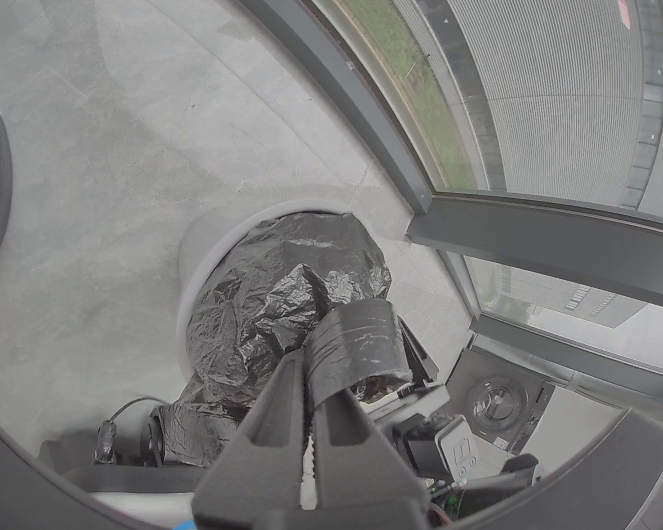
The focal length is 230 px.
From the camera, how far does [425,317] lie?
1.035m

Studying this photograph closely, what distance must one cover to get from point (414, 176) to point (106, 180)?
0.689 m

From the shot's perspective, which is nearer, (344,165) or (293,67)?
(293,67)

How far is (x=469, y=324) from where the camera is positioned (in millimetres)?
1767

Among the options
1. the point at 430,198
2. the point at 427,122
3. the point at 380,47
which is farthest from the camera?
the point at 430,198

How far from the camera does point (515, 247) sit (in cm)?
50.6

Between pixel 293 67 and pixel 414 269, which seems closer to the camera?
pixel 293 67

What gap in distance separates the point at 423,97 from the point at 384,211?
31.1 cm

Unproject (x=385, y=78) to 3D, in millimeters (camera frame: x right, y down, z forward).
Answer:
(128, -397, 407)

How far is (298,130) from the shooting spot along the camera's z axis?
40.2 centimetres

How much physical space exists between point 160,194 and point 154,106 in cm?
13.7

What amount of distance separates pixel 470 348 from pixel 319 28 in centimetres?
232.6

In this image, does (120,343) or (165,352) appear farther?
(165,352)

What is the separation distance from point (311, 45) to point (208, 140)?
0.870 ft

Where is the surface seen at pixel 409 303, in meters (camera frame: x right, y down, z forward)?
(0.300, 0.150, 0.884)

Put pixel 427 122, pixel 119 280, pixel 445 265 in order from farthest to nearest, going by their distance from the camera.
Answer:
pixel 445 265
pixel 427 122
pixel 119 280

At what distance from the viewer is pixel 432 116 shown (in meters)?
0.451

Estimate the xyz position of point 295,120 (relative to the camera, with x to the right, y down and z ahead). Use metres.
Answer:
(-0.065, -0.275, 0.390)

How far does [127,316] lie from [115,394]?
17.4 centimetres

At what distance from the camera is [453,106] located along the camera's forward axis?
0.399m

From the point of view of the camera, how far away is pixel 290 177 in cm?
42.2

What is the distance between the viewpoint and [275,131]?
1.223 feet

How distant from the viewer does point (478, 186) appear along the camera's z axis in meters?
0.589
